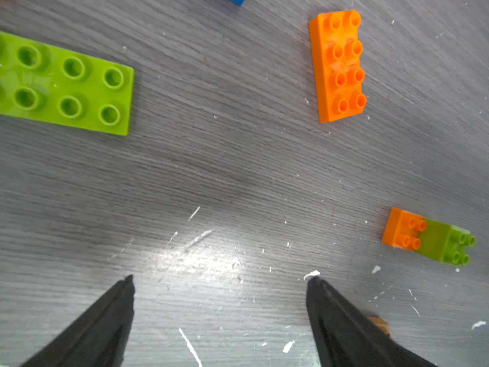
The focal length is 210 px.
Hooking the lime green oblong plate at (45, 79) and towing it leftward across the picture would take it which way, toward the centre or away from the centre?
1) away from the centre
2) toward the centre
1)
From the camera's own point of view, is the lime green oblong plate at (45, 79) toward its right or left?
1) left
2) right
1)
